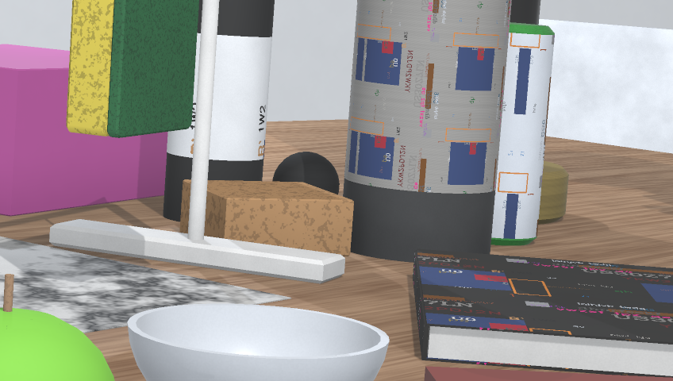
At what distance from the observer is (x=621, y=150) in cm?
181.4

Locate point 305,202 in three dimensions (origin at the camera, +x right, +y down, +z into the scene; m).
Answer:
(-0.017, 0.007, 1.008)

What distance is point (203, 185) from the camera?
96.2 centimetres

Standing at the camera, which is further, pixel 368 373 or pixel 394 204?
pixel 394 204

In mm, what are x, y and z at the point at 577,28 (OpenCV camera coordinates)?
(285, -192, 2156)

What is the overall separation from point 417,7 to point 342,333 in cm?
37.0

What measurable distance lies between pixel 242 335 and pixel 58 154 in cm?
46.0

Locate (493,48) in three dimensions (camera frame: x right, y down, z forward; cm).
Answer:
(8.8, -7.9, 102.0)

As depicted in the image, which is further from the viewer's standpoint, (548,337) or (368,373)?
(548,337)

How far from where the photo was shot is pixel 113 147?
116.4 cm

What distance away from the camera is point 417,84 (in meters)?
1.008

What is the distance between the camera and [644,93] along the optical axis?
2.135 m

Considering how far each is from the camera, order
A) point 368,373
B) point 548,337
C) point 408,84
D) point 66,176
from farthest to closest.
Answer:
1. point 66,176
2. point 408,84
3. point 548,337
4. point 368,373

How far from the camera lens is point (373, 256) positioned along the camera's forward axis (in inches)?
40.42

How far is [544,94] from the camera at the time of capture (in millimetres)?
1105

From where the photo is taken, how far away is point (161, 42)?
85.1cm

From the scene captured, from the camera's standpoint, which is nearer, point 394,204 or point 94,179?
point 394,204

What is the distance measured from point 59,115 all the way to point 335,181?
17.7 cm

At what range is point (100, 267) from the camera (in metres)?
0.926

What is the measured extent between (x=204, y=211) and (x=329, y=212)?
83 millimetres

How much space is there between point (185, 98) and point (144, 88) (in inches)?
1.64

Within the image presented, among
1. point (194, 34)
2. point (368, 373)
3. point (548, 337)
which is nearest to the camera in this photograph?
point (368, 373)

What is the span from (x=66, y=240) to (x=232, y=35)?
0.596ft
